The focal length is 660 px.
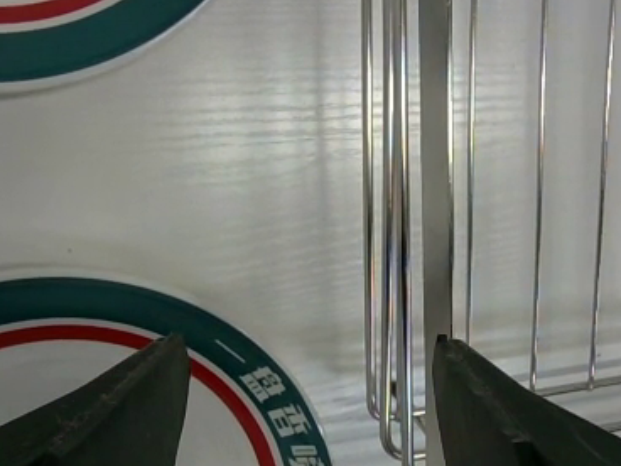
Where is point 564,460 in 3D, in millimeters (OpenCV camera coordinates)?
(30, 27, 76)

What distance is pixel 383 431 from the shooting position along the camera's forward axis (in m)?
0.250

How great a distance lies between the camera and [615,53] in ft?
0.927

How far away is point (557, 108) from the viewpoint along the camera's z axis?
27.8 cm

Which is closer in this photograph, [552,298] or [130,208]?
[130,208]

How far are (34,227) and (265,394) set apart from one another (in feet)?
0.332

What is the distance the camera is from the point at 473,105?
0.867ft

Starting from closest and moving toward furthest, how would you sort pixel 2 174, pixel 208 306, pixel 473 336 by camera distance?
1. pixel 2 174
2. pixel 208 306
3. pixel 473 336

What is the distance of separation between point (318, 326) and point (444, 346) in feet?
0.413

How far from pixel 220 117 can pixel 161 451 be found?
0.474ft

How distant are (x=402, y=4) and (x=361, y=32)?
0.059ft

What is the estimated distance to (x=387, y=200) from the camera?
0.821 feet

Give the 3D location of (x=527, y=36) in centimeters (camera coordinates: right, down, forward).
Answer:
(8.9, -8.0, 27.0)

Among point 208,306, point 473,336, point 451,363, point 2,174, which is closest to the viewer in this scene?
point 451,363

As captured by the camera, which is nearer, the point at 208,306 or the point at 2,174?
the point at 2,174

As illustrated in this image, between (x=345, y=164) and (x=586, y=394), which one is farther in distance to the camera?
(x=586, y=394)

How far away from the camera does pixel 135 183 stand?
23.5cm

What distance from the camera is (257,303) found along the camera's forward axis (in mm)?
252

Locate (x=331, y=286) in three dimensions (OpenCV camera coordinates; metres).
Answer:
(0.008, 0.021, 0.259)

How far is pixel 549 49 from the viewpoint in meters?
0.274

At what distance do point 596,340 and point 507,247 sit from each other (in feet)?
0.221

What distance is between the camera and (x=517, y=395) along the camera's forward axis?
10.3 centimetres

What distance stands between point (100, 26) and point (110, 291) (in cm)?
8.9
